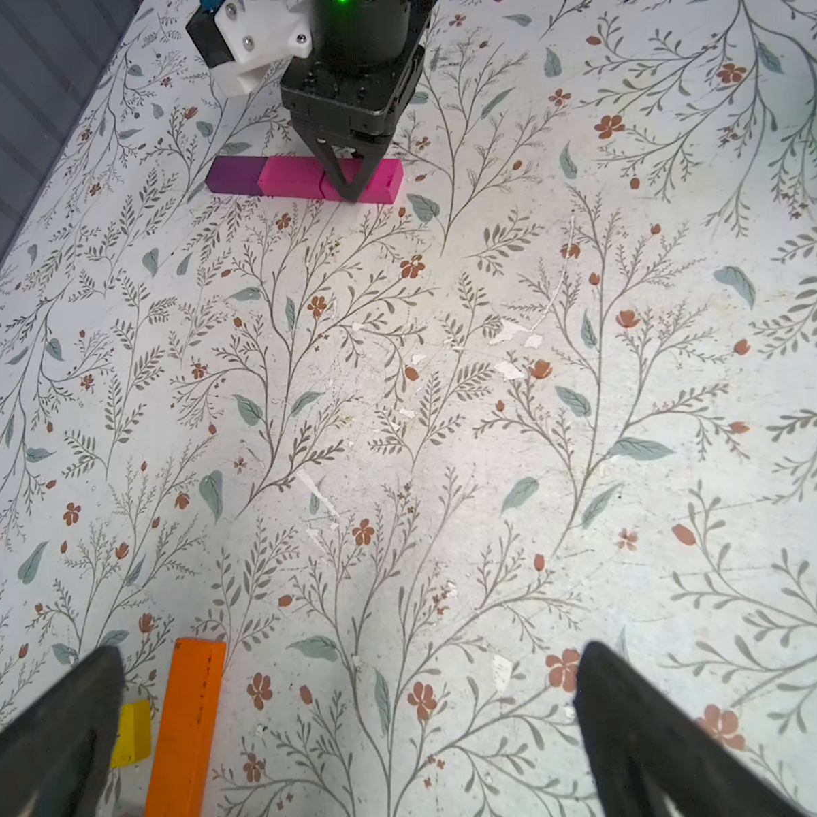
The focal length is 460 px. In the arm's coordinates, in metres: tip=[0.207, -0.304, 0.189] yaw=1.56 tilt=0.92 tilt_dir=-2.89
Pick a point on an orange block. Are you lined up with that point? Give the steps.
Orange block: at (191, 729)
Spot straight below the gripper: (449, 634)
Offset right in the picture ≈ -0.146 m
Offset up in the picture ≈ -0.048 m
Picture right, in the arm's axes = (cos(yaw), sin(yaw)) = (cos(1.56), sin(1.56)) = (0.011, 1.000)
Picture up, in the arm's axes = (-sin(yaw), cos(yaw)) = (-1.000, 0.011)
Move = offset right * picture right + offset up * picture up = -0.146 * (0.011, 1.000) + (-0.048) * (-1.000, 0.011) = (0.046, -0.147) m
New position = tip + move = (0.207, -0.304) + (0.046, -0.147) = (0.253, -0.451) m
Distance to move = sqrt(0.046^2 + (-0.147)^2) = 0.154 m
Lined up (within 0.02 m)? 0.154 >= 0.02, so no
